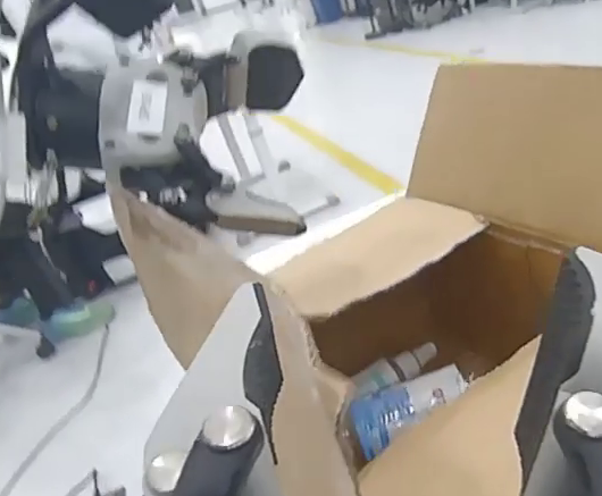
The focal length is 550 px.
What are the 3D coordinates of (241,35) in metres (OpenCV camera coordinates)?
(-0.038, -0.133, 0.367)

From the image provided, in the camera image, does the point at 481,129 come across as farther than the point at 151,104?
Yes

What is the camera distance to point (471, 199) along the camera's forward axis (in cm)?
43.9

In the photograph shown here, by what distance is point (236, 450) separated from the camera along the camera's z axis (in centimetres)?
8.7

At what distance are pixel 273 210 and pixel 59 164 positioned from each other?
0.118 metres

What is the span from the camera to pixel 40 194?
1.106ft

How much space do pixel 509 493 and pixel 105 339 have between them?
2.044m

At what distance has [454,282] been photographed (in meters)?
0.473

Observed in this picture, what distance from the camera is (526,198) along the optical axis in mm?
392

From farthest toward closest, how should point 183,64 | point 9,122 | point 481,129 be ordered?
point 481,129 → point 183,64 → point 9,122

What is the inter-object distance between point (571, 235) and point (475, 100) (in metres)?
0.154

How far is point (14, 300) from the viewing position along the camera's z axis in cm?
209.5

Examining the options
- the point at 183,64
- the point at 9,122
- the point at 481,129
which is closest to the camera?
the point at 9,122

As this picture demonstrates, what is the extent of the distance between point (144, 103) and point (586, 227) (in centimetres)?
28.2

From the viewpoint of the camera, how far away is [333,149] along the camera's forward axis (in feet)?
10.024

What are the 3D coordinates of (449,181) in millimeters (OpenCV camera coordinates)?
(123, -58, 462)

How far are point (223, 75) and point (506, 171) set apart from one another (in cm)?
21.4

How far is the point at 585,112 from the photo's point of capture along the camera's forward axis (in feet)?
1.151

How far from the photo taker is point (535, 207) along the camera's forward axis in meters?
0.383

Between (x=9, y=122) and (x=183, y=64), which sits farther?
(x=183, y=64)

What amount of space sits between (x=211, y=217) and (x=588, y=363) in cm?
25.8

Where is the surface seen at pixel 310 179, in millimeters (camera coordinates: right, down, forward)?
(38, -333, 2781)

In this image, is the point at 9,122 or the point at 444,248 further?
the point at 444,248
